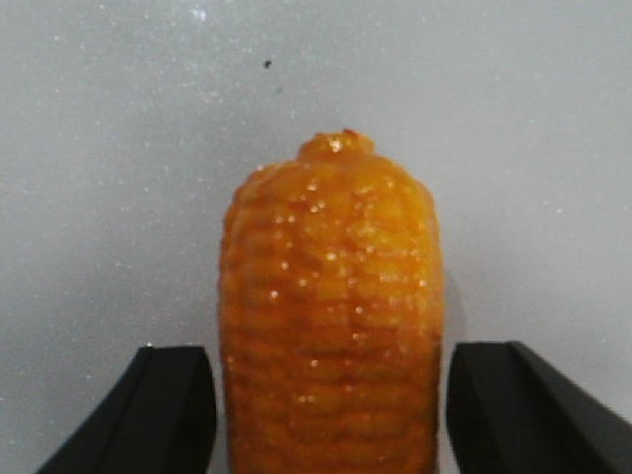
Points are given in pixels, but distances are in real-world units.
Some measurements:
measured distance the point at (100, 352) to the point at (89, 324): 7 millimeters
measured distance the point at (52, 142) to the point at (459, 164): 102 millimeters
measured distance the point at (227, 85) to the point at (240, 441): 89 millimeters
